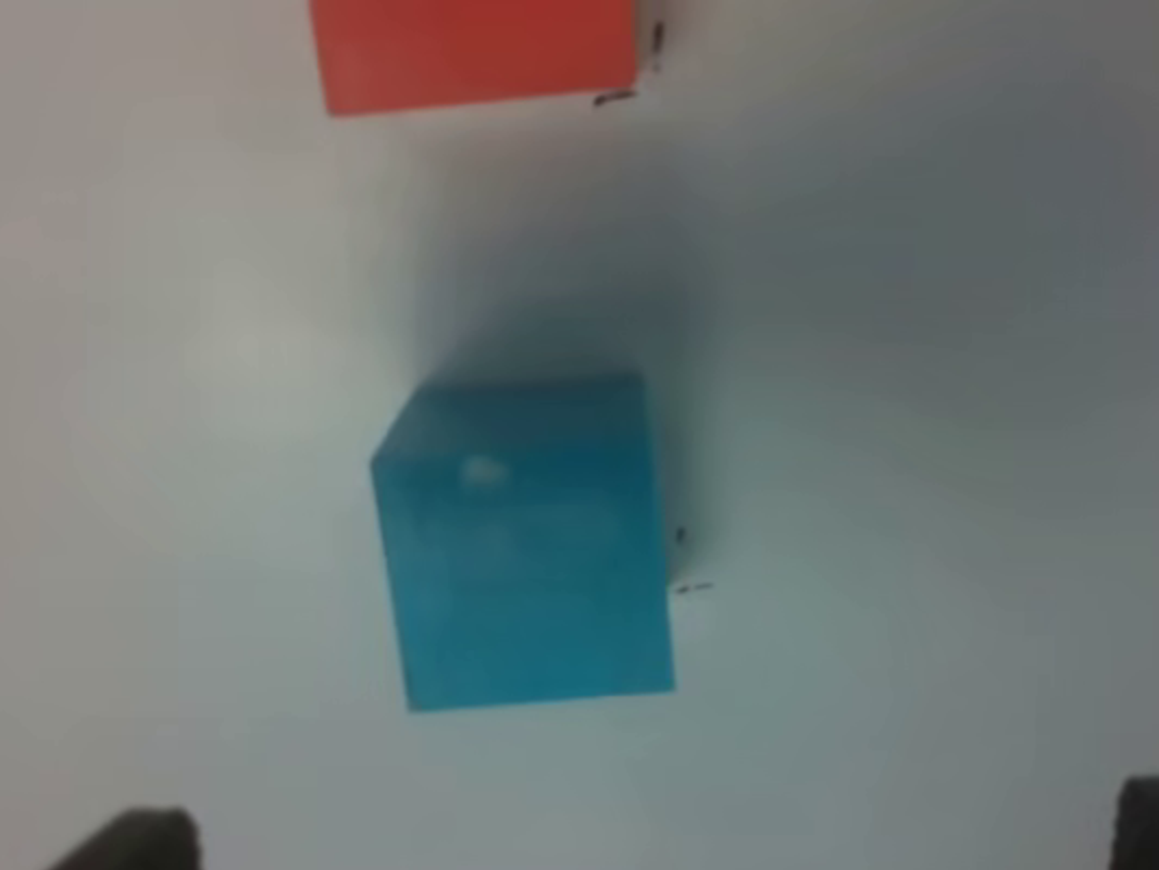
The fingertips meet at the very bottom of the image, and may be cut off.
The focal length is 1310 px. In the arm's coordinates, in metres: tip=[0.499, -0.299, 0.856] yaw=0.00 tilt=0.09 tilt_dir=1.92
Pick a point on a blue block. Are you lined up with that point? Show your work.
Blue block: pixel (520, 520)
Spot straight below the gripper: (637, 588)
Error right in the image ≈ -0.017 m
Error up in the image ≈ 0.010 m
Image right, in the arm's axes = (cos(yaw), sin(yaw)) = (cos(0.00), sin(0.00)) = (1.000, 0.000)
Image up, in the arm's axes = (-sin(yaw), cos(yaw)) = (0.000, 1.000)
Move = error right · image right + error up · image up = -0.017 · (1.000, 0.000) + 0.010 · (0.000, 1.000) = (-0.017, 0.010) m
Goal = tip + move = (0.499, -0.299) + (-0.017, 0.010) = (0.482, -0.289) m
Length of the move = √((-0.017)² + 0.010²) = 0.01972 m
Lined up (within 0.02 m)? 0.01972 < 0.02, so yes
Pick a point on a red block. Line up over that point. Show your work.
Red block: pixel (390, 53)
Spot straight below the gripper: (637, 588)
Error right in the image ≈ -0.032 m
Error up in the image ≈ 0.072 m
Image right, in the arm's axes = (cos(yaw), sin(yaw)) = (cos(0.00), sin(0.00)) = (1.000, 0.000)
Image up, in the arm's axes = (-sin(yaw), cos(yaw)) = (0.000, 1.000)
Move = error right · image right + error up · image up = -0.032 · (1.000, 0.000) + 0.072 · (0.000, 1.000) = (-0.032, 0.072) m
Goal = tip + move = (0.499, -0.299) + (-0.032, 0.072) = (0.467, -0.227) m
Length of the move = √((-0.032)² + 0.072²) = 0.079 m
Already lined up (within 0.02 m)? 0.079 ≥ 0.02, so no
